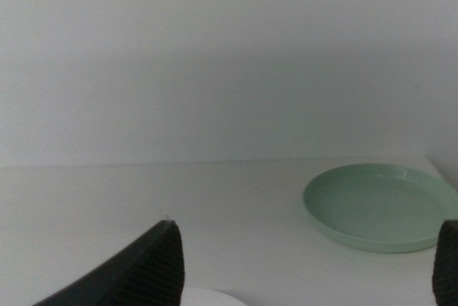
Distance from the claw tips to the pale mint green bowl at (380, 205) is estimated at 16.7 in.
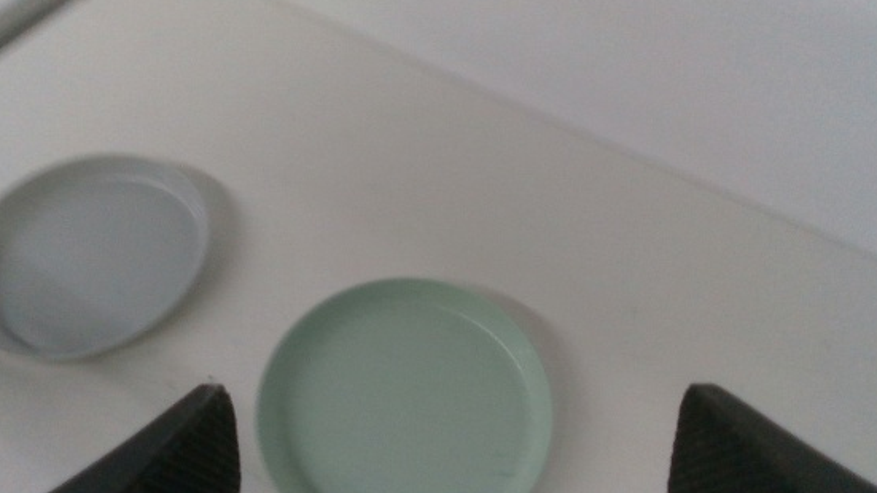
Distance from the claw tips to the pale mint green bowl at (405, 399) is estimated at 14.3 in.
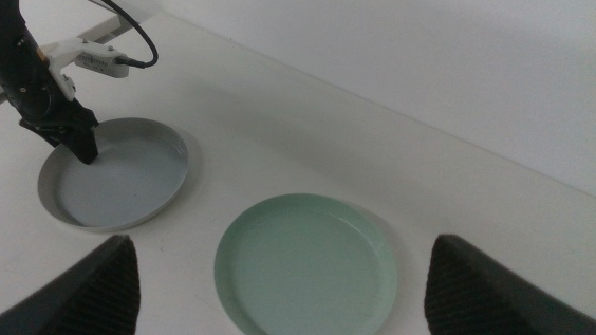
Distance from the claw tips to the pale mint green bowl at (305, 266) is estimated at 16.1 in.
